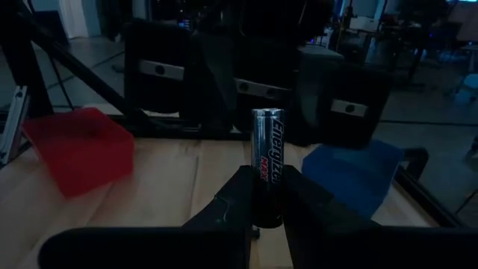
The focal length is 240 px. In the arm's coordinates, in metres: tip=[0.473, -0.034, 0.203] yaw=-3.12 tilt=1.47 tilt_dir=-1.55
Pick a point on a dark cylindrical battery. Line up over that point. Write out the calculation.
Dark cylindrical battery: at (267, 142)
Spot straight below the gripper: (264, 176)
Gap right in the picture ≈ -0.002 m
Gap up in the picture ≈ -0.008 m (as if seen from straight overhead; perspective puts the point's pixel above the landing spot)
Picture right, in the arm's axes = (cos(yaw), sin(yaw)) = (cos(-3.12), sin(-3.12)) = (-1.000, -0.022)
Picture up, in the arm's axes = (-sin(yaw), cos(yaw)) = (0.022, -1.000)
Move = gap right × picture right + gap up × picture up = -0.002 × (-1.000, -0.022) + (-0.008) × (0.022, -1.000) = (0.002, 0.008) m
New position = tip + move = (0.473, -0.034) + (0.002, 0.008) = (0.475, -0.026) m
Length of the move = √(0.002² + 0.008²) = 0.008 m
Lined up before the move (within 0.02 m)? 0.008 < 0.02, so yes
